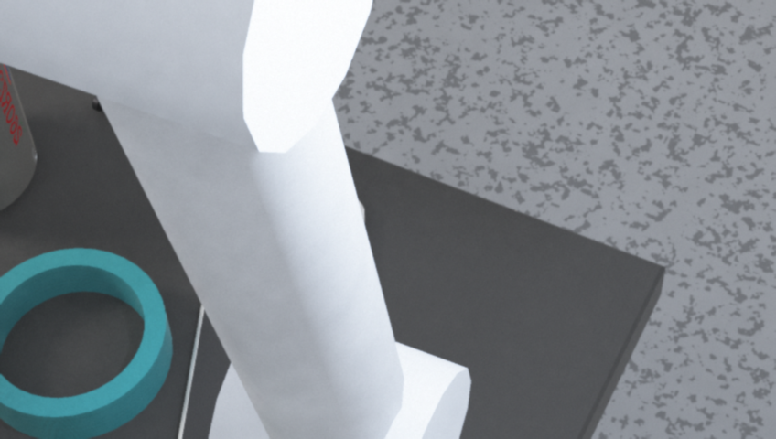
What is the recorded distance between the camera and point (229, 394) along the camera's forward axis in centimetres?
58.4

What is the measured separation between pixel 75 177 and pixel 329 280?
1.576 ft

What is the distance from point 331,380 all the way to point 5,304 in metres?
0.374

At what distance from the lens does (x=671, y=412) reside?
1.591 m

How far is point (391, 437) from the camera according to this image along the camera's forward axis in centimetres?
56.9

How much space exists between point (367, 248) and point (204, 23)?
176 millimetres

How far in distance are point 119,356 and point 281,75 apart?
53.0cm

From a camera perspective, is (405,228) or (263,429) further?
(405,228)

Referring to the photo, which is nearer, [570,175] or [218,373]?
[218,373]

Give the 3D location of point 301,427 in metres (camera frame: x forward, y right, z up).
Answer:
(0.538, -0.027, -0.066)

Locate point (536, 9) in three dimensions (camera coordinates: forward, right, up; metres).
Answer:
(1.893, 0.166, 0.235)

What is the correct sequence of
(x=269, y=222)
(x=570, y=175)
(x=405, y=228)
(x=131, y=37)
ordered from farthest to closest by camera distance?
(x=570, y=175)
(x=405, y=228)
(x=269, y=222)
(x=131, y=37)

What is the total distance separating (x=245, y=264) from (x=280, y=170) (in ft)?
0.138

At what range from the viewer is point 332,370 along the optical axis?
0.500m

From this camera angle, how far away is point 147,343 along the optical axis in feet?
2.678

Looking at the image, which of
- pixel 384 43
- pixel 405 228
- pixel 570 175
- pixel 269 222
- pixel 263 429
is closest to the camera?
pixel 269 222

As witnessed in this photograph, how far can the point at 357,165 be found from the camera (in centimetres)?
90.6

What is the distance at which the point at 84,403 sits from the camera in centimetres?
79.8

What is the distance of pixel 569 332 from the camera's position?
2.757 ft

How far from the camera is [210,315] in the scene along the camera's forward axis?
0.479m

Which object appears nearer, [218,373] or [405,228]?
[218,373]

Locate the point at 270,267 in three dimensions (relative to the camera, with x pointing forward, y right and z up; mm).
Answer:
(430, -30, -12)

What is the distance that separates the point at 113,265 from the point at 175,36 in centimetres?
54.0
